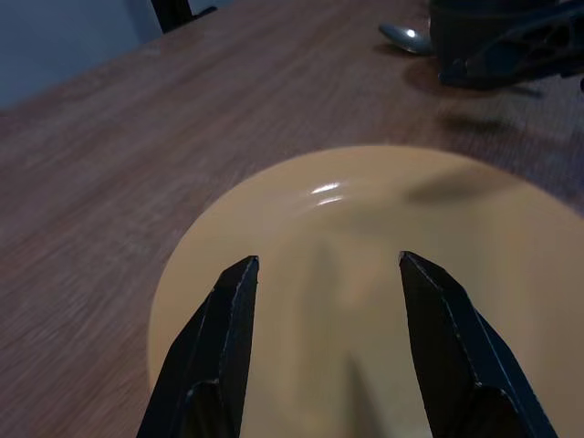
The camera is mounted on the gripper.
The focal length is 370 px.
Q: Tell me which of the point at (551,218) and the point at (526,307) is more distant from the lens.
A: The point at (551,218)
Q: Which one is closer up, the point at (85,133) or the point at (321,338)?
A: The point at (321,338)
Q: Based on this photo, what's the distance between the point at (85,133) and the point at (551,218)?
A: About 0.363 metres
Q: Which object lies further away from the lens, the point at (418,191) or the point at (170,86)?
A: The point at (170,86)
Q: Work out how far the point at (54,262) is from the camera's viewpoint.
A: About 0.220 metres
